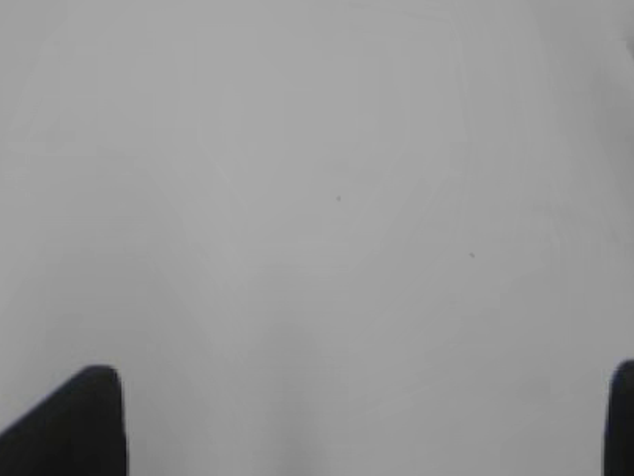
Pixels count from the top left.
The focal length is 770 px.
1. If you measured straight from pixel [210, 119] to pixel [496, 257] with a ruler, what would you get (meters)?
About 0.205 meters.
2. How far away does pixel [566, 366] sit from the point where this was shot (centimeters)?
About 40.7 centimeters.
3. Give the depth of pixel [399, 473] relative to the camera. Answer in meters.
About 0.367 meters.
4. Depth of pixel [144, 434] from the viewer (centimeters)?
About 37.4 centimeters.
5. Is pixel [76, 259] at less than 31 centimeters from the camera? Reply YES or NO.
NO.
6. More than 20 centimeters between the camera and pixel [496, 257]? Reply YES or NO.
YES.
